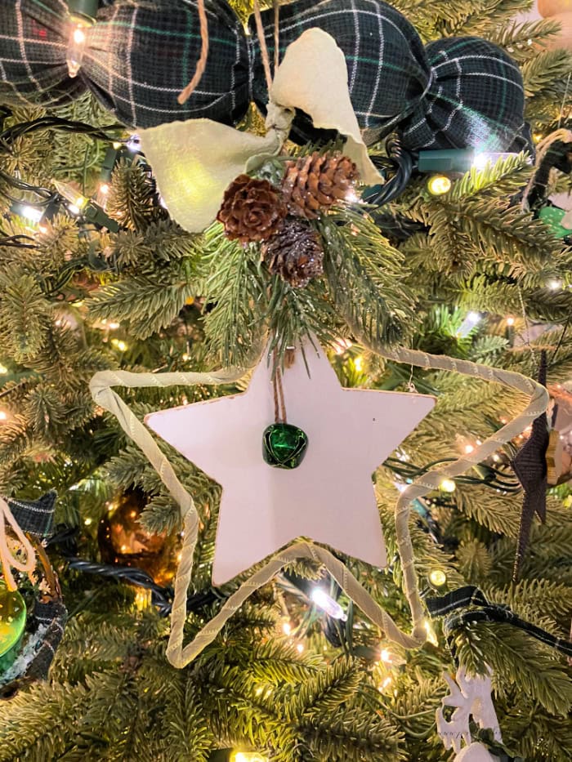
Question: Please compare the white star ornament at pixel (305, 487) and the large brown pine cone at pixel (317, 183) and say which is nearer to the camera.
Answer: The large brown pine cone is nearer.

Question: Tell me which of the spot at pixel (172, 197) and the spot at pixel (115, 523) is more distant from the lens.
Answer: The spot at pixel (115, 523) is farther.

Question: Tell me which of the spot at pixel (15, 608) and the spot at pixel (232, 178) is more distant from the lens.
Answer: The spot at pixel (15, 608) is the farther one.

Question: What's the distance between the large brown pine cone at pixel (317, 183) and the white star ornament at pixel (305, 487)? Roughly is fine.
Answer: roughly 19 centimeters

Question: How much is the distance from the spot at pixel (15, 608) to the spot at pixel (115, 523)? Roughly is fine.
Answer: I get 15 centimeters.

